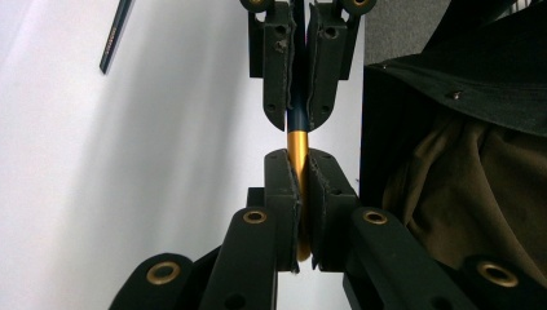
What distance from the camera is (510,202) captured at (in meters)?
0.251

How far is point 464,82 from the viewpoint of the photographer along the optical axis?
0.322 m

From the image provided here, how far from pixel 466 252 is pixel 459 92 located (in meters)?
0.167

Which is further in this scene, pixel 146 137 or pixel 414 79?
pixel 414 79

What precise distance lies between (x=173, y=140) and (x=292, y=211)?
0.524 ft

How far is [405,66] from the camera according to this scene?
0.378m

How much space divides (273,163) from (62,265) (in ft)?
0.607

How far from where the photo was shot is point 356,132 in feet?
0.742

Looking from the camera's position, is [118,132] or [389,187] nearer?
[118,132]

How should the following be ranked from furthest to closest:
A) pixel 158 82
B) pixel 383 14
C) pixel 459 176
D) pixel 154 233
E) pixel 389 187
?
pixel 383 14
pixel 389 187
pixel 459 176
pixel 158 82
pixel 154 233

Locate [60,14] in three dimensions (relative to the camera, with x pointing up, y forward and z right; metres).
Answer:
(0.115, 0.229, -0.176)

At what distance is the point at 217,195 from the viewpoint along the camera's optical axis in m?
0.207

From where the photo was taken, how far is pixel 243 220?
7.0cm

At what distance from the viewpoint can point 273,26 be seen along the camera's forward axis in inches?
3.35

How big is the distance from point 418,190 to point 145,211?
259 millimetres

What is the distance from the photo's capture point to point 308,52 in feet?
0.339

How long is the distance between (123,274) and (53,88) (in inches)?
5.96

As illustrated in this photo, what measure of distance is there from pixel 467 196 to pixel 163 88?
0.924ft

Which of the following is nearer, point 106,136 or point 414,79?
point 106,136

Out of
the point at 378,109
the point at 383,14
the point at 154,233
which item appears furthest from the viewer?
the point at 383,14

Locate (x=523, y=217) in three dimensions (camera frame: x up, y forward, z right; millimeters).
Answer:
(-55, 242, 217)

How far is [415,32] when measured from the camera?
996 mm

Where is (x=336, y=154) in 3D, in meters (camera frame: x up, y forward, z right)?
(0.000, 0.221, 0.050)
